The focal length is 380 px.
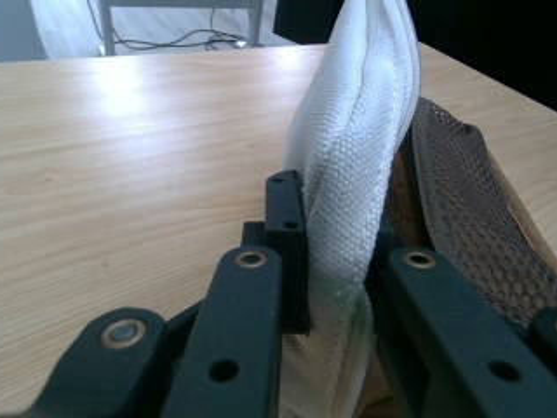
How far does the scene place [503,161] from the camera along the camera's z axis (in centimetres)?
39.7

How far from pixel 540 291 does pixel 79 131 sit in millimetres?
333

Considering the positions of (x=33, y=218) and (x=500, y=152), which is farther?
(x=500, y=152)

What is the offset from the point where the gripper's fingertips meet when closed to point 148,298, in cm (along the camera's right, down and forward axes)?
(-8.0, 5.5, 10.5)

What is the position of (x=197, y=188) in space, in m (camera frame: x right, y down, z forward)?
(-0.061, -0.015, 0.287)

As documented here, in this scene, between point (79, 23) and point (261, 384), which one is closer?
point (261, 384)

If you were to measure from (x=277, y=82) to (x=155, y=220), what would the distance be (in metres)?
0.263

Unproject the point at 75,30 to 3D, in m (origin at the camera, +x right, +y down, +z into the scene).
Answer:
(-1.085, -0.957, 2.043)

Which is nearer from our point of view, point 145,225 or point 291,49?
point 145,225

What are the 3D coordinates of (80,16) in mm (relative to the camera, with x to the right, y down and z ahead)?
(-1133, -1106, 2188)

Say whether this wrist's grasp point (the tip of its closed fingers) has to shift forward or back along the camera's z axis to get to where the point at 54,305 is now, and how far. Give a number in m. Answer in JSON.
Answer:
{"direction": "forward", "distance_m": 0.093}

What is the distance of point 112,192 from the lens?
27.0cm

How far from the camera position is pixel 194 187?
0.288 meters

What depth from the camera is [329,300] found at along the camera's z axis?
86 millimetres

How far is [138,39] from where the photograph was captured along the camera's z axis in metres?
2.165

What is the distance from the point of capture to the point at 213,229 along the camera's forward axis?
0.851ft

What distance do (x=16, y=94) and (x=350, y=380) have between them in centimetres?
38.9

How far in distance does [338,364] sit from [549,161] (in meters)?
0.448

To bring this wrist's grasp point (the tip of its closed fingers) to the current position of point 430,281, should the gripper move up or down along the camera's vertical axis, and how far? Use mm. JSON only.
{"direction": "down", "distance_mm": 18}

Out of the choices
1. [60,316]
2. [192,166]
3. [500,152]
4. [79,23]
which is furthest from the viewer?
[79,23]

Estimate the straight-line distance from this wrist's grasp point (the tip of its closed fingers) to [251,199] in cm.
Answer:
18.3

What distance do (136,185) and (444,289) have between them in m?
0.254

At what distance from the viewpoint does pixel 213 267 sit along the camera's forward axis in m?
0.235

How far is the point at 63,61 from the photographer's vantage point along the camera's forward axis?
0.405 meters

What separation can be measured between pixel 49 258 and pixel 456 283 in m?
0.226

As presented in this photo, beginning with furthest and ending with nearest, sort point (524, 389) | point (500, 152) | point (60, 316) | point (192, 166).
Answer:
point (500, 152)
point (192, 166)
point (60, 316)
point (524, 389)

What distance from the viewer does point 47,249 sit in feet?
0.742
